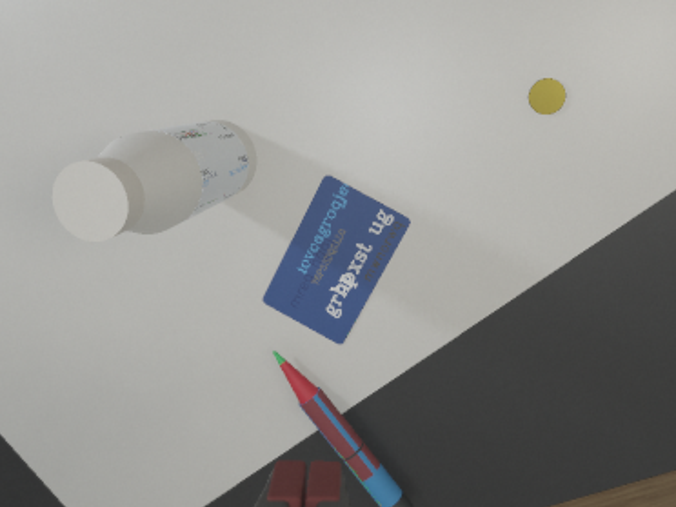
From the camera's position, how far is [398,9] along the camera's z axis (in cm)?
32.6

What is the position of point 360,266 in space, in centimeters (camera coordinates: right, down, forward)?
(1.3, 0.7, 36.4)

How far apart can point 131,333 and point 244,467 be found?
11.0 cm

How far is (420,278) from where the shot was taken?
0.361 metres

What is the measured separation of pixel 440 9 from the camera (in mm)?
322

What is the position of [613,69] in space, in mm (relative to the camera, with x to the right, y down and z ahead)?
(135, -90, 315)

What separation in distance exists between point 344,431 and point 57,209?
21.1cm

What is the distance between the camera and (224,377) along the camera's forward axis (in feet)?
1.311

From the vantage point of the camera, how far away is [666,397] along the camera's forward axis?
353 millimetres

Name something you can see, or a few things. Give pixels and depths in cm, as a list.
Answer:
- card (335, 258): 36.6 cm
- coin (547, 97): 32.2 cm
- bottle (153, 178): 25.5 cm
- marker (347, 444): 37.9 cm

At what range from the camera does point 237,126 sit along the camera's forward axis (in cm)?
35.6

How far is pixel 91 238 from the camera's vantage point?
242 mm

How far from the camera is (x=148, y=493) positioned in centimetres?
43.3
